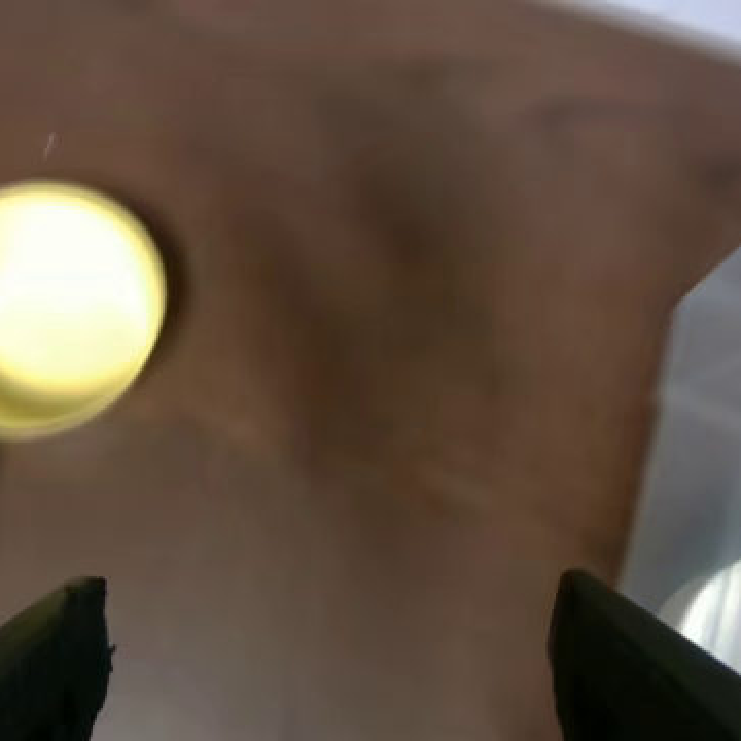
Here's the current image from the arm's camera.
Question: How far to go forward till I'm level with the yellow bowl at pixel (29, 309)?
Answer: About 25.7 centimetres along the axis.

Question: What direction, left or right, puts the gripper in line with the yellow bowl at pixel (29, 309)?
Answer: Left!

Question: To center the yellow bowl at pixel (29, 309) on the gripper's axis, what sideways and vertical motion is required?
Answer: It's 15.0 centimetres left and 5.2 centimetres down.

